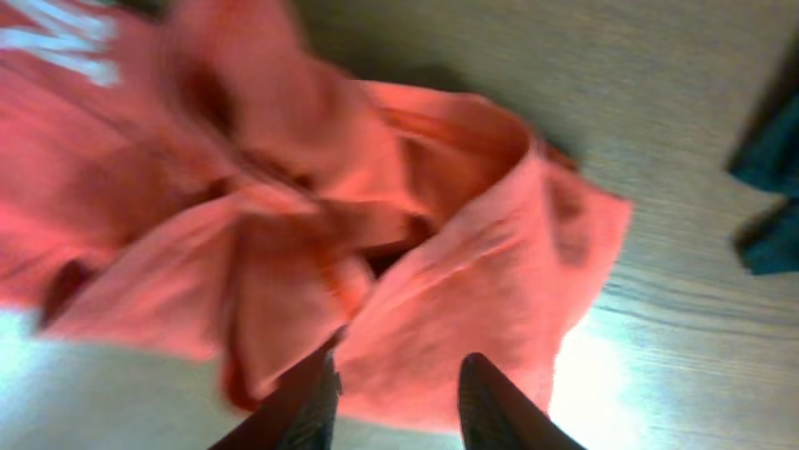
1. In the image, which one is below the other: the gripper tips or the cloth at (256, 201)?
the gripper tips
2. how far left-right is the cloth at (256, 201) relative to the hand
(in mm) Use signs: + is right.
-50
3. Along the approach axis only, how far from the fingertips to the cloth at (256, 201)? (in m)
0.064
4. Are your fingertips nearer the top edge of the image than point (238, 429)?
yes
